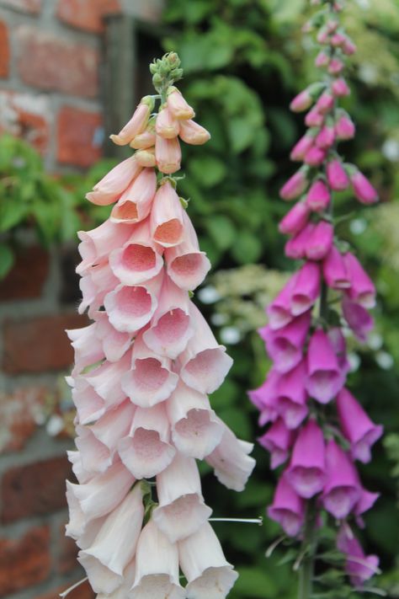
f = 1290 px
Length of the straight line joining the point at x=180, y=428 and the red brick located at x=56, y=63 (meters)? Digits only.
1.61

closer to camera: the point at x=180, y=428 or the point at x=64, y=146?
point at x=180, y=428

Guess how far the red brick located at x=56, y=63 is from the lens. Use meters. Digits only.
3.14

What distance is the point at x=69, y=77 from the camera at (meters)? Digits only.
3.20

Please estimate how far the point at x=77, y=491 lies from the point at x=69, y=77. Use meters. Digits only.
1.64

